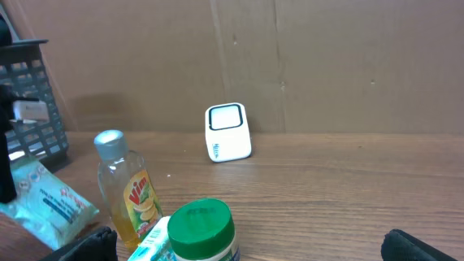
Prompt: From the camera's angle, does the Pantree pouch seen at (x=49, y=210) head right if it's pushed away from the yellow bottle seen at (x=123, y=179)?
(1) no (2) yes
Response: 1

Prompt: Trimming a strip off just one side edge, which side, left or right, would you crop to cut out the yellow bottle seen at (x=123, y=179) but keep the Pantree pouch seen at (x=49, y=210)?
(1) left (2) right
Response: 2

